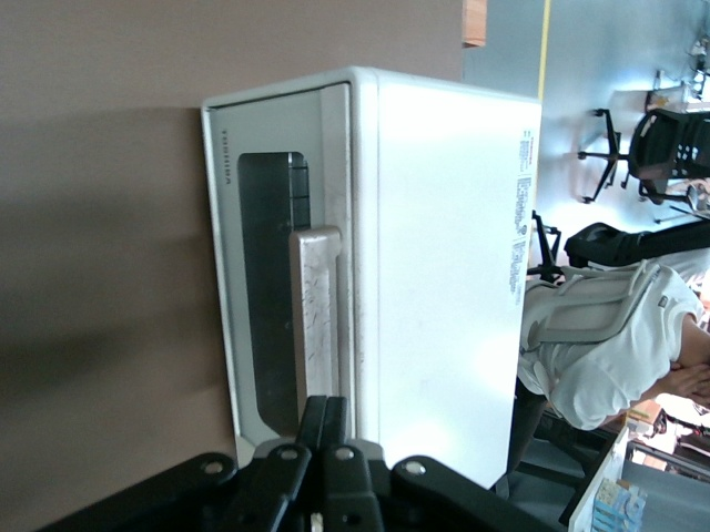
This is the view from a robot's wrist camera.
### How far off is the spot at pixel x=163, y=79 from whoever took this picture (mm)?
Roughly 335 mm.

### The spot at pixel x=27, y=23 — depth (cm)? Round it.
Roughly 27 cm.

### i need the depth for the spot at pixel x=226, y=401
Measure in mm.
Roughly 425 mm.

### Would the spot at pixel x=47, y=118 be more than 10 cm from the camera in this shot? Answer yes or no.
Yes.

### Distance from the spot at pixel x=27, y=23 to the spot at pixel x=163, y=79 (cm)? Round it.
Roughly 9 cm.

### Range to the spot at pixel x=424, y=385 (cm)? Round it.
Roughly 29 cm.

